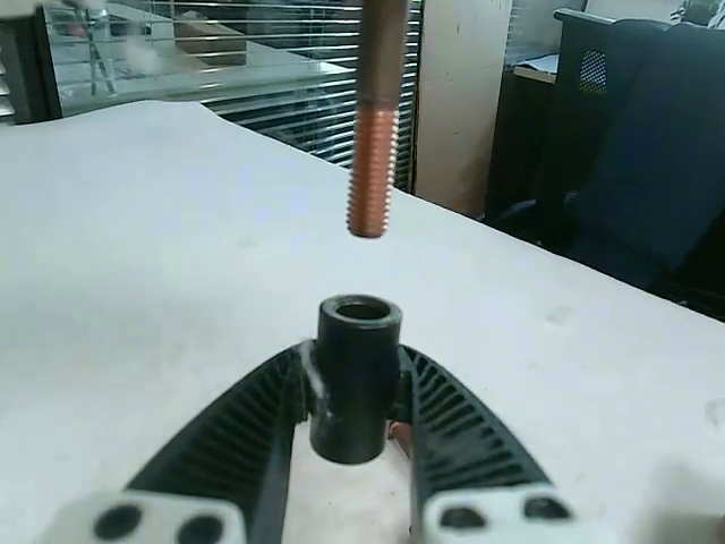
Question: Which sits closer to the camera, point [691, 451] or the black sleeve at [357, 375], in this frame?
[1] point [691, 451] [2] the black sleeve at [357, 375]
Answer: 2

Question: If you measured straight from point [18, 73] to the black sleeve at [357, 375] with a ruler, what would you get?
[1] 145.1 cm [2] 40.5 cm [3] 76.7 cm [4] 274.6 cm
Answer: 3

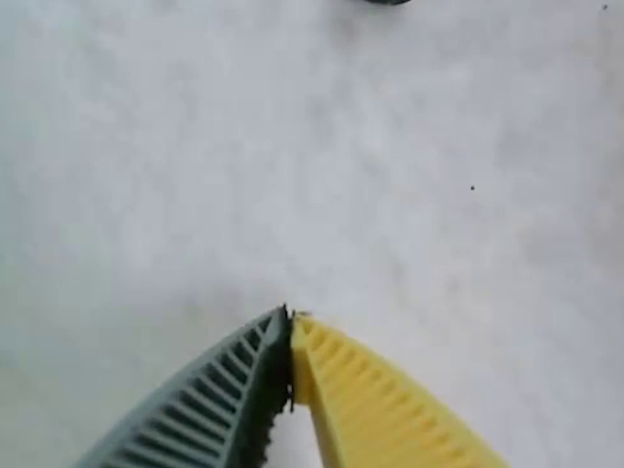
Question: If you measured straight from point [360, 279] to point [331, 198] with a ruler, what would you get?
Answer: 2.3 cm

